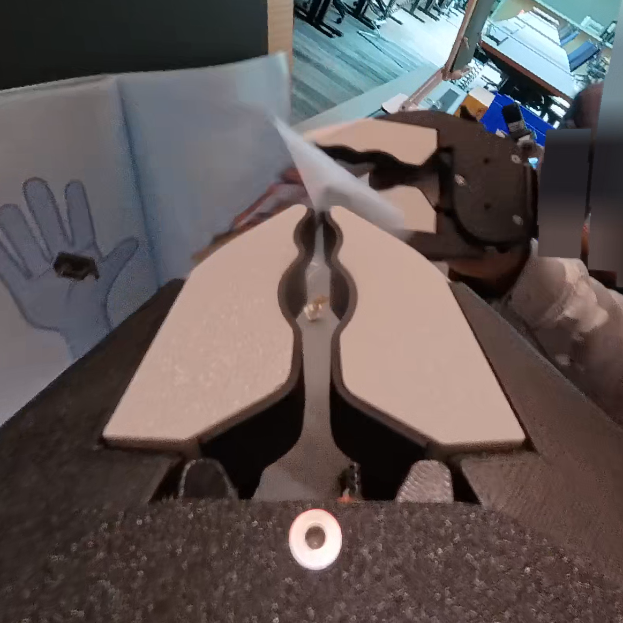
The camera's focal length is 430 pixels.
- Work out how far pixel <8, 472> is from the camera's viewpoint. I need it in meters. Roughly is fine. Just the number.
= 0.06
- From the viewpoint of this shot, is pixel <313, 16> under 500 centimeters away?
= yes
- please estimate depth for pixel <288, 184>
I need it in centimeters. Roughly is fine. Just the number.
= 24
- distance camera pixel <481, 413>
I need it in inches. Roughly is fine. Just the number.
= 3
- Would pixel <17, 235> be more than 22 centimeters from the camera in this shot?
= no
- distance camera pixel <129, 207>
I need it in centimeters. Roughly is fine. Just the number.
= 17
